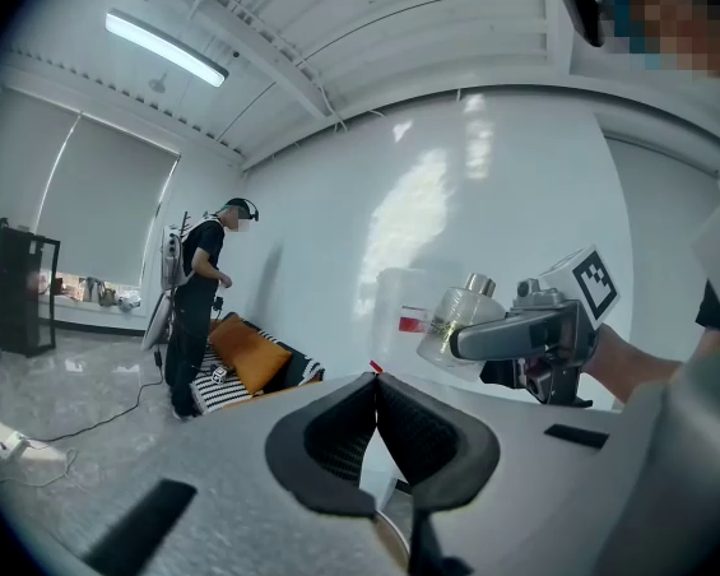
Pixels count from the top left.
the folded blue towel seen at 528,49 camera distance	Not in view
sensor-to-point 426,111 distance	108 centimetres
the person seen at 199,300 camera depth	111 centimetres
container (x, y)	465,316
